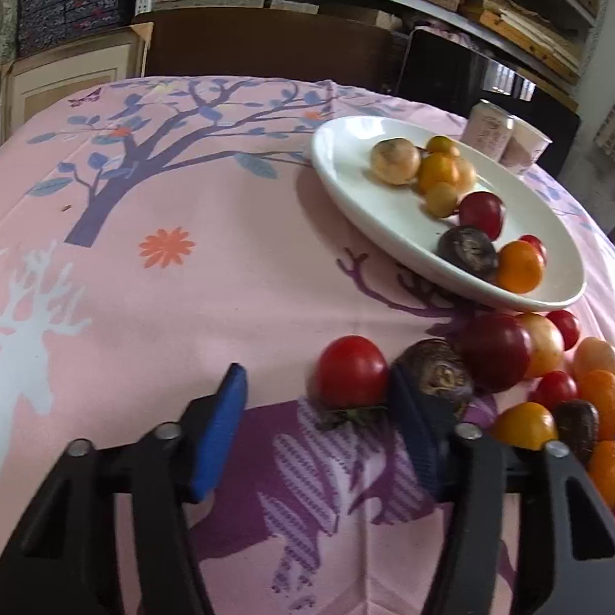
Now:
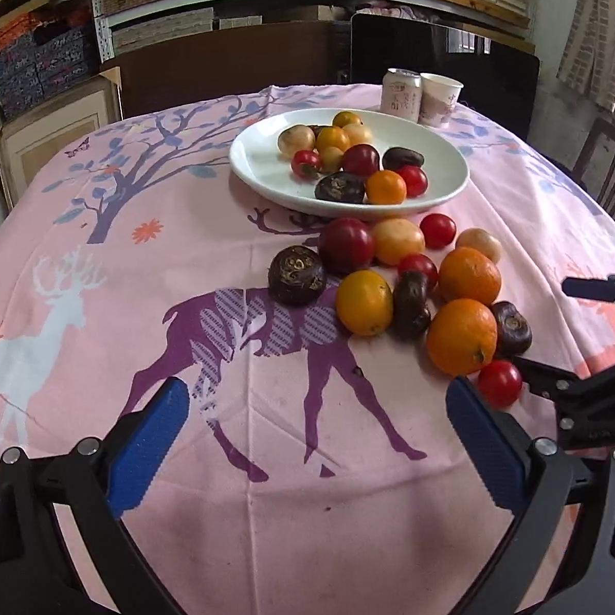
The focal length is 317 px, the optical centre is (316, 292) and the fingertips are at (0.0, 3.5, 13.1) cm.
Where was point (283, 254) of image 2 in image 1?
[419, 352]
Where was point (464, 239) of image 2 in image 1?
[595, 355]
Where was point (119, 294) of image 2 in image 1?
[113, 362]
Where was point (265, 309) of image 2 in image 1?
[382, 444]
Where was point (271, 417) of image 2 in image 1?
[401, 610]
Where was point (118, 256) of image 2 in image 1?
[113, 281]
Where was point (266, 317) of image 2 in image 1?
[385, 457]
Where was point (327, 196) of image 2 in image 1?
[459, 261]
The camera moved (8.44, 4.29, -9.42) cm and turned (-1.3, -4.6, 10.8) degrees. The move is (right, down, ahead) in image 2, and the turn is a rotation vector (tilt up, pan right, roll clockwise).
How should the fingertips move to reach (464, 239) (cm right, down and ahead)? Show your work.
Match in image 1: (595, 355)
Lens distortion: too large to triangulate
Estimated depth ≈ 22.6 cm
Right of the camera ≈ 11.5 cm
Down from the camera ≈ -4.1 cm
From the fingertips = (right, down, depth) - fingertips = (11.5, -4.1, 22.6) - (0.0, 3.5, 13.1) = (11.5, -7.6, 9.5) cm
Between the fingers? no
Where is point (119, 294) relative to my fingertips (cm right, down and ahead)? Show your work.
Match in image 1: (113, 362)
Lens distortion: too large to triangulate
Estimated depth ≈ 21.7 cm
Right of the camera ≈ -15.7 cm
Down from the camera ≈ 0.1 cm
From the fingertips = (right, down, depth) - fingertips = (-15.7, 0.1, 21.7) - (0.0, 3.5, 13.1) = (-15.7, -3.4, 8.6) cm
Between the fingers? no
